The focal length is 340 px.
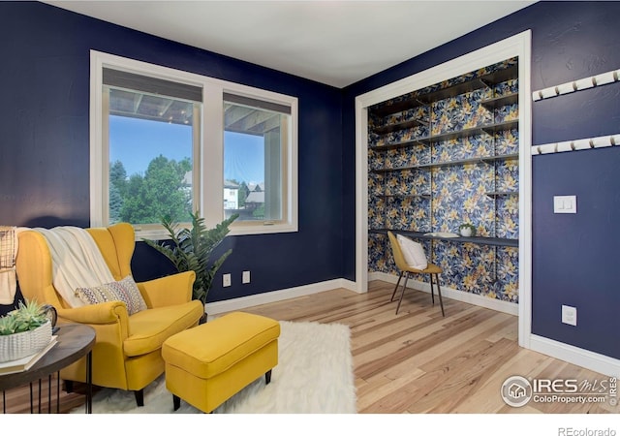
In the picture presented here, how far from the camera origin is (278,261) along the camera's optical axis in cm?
396

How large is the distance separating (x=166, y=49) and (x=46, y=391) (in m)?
2.88

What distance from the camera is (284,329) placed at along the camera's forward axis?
2988 mm

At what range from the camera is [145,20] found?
2850 millimetres

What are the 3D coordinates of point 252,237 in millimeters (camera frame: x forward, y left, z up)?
(3760, 642, -221)

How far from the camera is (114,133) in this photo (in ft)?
9.99

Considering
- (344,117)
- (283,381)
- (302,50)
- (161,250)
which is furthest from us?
(344,117)

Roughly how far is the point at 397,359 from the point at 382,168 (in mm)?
3016

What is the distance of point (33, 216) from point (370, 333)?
2.83 m

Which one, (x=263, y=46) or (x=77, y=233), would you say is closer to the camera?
(x=77, y=233)

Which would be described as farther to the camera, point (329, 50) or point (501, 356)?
point (329, 50)

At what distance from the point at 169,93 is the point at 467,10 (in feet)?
8.83

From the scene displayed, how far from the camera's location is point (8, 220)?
8.09 ft

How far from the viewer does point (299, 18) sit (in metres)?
2.80

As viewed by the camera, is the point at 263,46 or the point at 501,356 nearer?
the point at 501,356

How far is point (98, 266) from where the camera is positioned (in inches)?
90.4

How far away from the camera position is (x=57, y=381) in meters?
2.01

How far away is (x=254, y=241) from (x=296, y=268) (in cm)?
68

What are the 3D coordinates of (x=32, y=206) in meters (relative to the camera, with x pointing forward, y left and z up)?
(2.55, 2.10, 0.08)

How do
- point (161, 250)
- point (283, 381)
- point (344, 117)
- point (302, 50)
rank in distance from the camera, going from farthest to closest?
point (344, 117) → point (302, 50) → point (161, 250) → point (283, 381)

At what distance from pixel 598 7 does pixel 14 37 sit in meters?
4.12

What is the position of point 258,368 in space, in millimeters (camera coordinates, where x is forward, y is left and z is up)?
(1964, 301, -876)

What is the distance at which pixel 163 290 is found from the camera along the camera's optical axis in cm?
248
